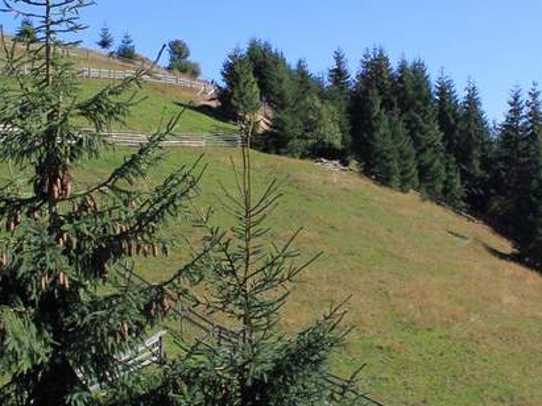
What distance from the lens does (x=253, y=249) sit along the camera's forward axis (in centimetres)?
956

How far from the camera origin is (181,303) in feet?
28.2

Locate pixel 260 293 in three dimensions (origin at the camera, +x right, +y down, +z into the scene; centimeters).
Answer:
(-14, 112, 928)

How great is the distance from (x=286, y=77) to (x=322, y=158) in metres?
8.43

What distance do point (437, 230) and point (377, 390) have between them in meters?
29.4

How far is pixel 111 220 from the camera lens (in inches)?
330

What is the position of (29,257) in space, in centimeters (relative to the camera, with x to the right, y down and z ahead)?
(-256, 58, 782)

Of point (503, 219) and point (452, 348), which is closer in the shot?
point (452, 348)

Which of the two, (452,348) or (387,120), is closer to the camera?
(452,348)

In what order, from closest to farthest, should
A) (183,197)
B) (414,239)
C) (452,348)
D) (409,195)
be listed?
(183,197)
(452,348)
(414,239)
(409,195)

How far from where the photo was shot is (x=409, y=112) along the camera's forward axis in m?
78.3

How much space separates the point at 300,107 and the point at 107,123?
58.5 metres

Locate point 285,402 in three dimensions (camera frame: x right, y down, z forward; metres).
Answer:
(0.16, 2.27, 8.51)

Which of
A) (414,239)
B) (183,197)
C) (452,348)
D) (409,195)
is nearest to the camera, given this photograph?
(183,197)

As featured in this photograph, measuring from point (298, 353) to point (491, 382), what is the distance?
28.6 m

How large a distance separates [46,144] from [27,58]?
1186 millimetres

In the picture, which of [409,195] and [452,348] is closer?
[452,348]

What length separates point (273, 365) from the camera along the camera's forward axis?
8.48 meters

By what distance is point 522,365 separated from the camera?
3722cm

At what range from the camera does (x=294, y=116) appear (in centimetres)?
6579

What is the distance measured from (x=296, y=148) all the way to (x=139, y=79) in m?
57.0

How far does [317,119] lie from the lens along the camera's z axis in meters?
66.0

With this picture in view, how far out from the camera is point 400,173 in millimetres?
69654
